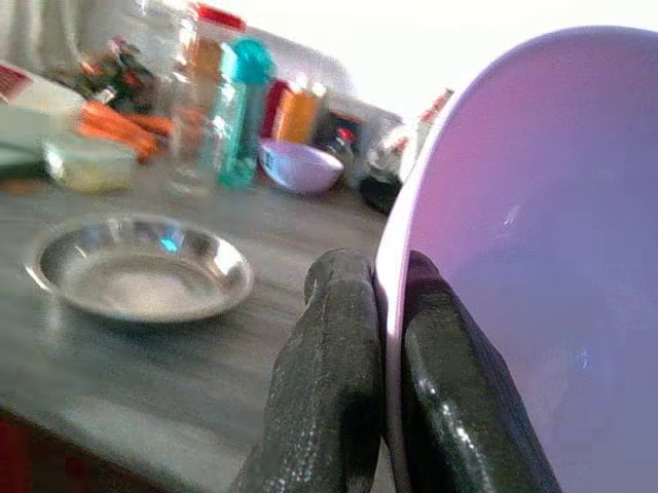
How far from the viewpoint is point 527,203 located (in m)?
0.132

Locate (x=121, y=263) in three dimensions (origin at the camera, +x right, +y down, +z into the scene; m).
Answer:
(-0.170, 0.019, 0.339)

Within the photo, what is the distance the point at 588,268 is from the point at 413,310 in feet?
0.343

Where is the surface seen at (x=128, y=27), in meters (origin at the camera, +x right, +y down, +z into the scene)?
(-0.395, -0.421, 0.814)

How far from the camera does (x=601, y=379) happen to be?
14.0cm

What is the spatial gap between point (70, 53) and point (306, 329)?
3.588ft

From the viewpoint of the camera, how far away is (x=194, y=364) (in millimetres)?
268

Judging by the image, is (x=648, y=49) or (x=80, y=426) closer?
(x=648, y=49)

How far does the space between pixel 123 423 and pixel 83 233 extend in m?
0.178

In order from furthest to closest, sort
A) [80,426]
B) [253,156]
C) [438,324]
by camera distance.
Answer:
[253,156] → [80,426] → [438,324]

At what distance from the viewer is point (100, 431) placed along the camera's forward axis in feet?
0.685

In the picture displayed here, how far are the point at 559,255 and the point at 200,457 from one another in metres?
0.192

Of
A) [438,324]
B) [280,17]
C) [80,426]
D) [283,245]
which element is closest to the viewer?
[438,324]

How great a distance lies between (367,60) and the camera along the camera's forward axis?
80.3cm

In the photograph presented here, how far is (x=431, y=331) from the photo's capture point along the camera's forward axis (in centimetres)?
6.3

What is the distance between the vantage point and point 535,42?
3.36 inches

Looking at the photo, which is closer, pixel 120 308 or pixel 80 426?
pixel 80 426

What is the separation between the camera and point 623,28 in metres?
0.093

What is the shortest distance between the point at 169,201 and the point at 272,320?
0.828ft

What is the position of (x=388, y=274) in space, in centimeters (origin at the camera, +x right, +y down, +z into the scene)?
(1.0, 0.6, 7.2)

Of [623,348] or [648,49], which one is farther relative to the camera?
[623,348]

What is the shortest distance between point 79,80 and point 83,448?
72.9cm

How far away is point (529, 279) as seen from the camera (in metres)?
0.136
